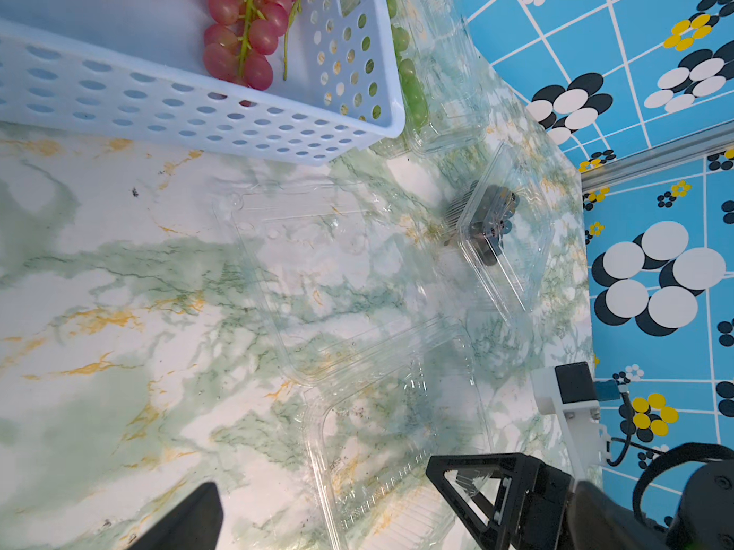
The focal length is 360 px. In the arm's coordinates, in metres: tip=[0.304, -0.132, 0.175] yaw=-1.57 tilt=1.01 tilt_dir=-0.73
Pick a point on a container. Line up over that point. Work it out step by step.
Container: at (94, 67)
Going straight down, the gripper lands at: (185, 439)
Error right in the picture: about -0.070 m
Error up in the picture: about 0.135 m
Picture right, in the arm's axes = (cos(yaw), sin(yaw)) = (cos(-1.57), sin(-1.57)) = (0.001, -1.000)
Picture up, in the arm's axes = (-sin(yaw), cos(yaw)) = (1.000, 0.001)
Move = error right * picture right + error up * picture up = -0.070 * (0.001, -1.000) + 0.135 * (1.000, 0.001) = (0.135, 0.070) m
Target = tip + move = (0.304, -0.132) + (0.135, 0.070) = (0.439, -0.062) m
Length of the move = sqrt(0.135^2 + 0.070^2) = 0.152 m
Lined up already (within 0.02 m)? 0.152 >= 0.02, so no
